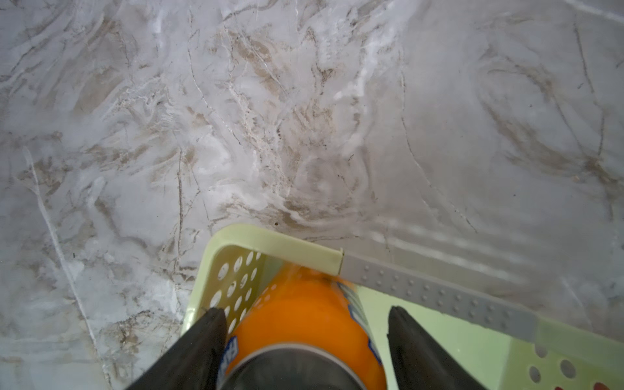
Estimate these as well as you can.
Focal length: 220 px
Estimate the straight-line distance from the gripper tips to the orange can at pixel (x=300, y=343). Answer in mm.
26 millimeters

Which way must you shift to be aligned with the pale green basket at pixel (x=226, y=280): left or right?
left

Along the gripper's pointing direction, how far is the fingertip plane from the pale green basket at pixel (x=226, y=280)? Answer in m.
0.029 meters

